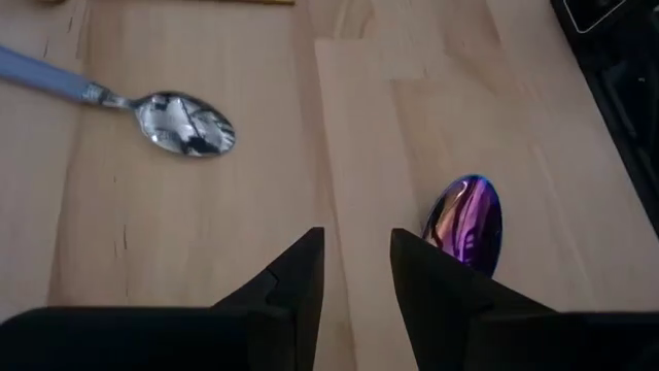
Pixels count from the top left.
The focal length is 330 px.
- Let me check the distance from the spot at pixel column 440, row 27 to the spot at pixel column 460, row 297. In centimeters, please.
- My estimate is 22.5cm.
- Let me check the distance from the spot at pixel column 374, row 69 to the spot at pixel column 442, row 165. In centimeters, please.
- My estimate is 7.5cm.
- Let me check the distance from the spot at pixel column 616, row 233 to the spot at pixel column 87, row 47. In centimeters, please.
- My estimate is 32.8cm.
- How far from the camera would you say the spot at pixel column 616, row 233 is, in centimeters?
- 19.6cm from the camera.
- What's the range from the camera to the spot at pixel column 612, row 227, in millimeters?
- The spot at pixel column 612, row 227 sits about 197mm away.
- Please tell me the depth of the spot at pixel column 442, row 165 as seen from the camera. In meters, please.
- The depth is 0.195m.
